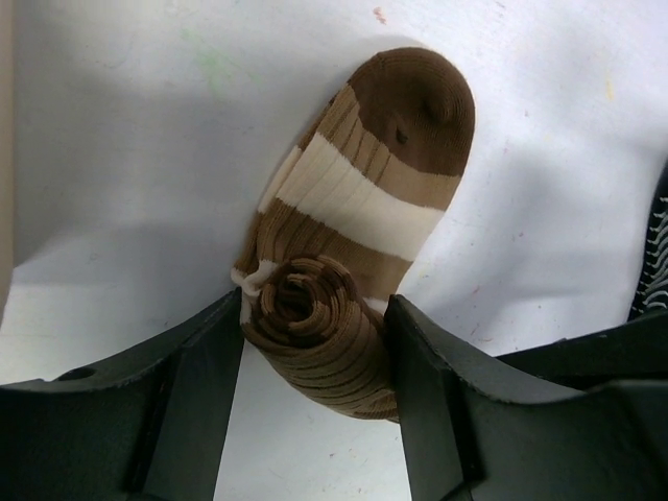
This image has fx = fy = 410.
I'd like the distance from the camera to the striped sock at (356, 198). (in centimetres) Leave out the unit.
15

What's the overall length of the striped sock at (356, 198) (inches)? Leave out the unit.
5

